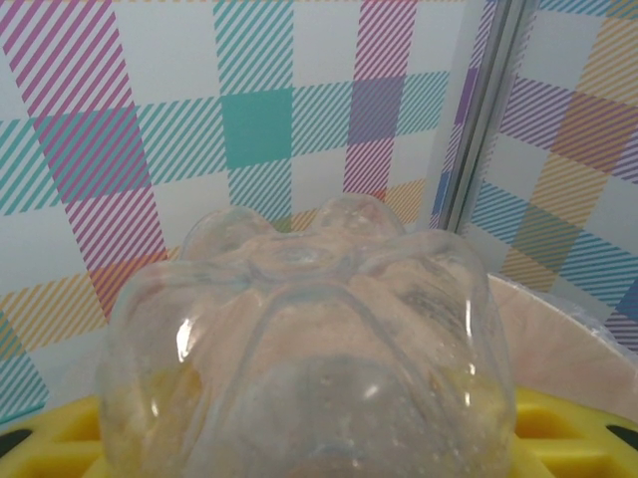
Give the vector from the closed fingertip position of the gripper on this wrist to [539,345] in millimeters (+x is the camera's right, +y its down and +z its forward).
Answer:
(140, 30, 148)

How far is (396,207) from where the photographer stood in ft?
2.21

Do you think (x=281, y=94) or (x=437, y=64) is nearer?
(x=281, y=94)

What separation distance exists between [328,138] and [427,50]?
18.4cm

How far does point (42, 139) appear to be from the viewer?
0.35m

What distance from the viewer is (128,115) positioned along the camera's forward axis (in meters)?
0.38

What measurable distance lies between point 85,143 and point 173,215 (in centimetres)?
12.2

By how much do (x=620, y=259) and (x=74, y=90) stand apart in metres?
0.69

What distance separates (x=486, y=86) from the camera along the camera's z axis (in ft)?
1.97

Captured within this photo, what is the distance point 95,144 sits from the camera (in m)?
0.38

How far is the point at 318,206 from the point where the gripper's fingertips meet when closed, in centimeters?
49.2

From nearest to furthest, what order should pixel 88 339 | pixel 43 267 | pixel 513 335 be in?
pixel 513 335 → pixel 43 267 → pixel 88 339

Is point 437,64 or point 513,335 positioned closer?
point 513,335

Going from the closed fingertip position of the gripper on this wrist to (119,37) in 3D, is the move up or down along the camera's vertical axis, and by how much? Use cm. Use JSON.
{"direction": "up", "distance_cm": 21.6}

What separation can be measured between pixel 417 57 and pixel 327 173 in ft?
0.65

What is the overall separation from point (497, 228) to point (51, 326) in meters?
0.69

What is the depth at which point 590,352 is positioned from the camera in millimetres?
215

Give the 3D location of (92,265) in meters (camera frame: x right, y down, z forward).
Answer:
(-0.250, 0.028, 0.440)

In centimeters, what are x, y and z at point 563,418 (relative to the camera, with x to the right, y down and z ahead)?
(4.2, 3.0, 6.5)

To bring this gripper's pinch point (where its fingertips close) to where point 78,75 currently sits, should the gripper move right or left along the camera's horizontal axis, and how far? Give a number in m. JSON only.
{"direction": "left", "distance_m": 0.209}

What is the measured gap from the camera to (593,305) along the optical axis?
582mm

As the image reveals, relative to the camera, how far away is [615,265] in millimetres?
543

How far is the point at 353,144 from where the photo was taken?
552mm

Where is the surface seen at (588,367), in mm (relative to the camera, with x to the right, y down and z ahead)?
(154, 72, 217)

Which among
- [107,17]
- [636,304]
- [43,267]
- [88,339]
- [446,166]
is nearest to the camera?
[107,17]

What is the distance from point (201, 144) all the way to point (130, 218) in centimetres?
11.5

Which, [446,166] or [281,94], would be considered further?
[446,166]
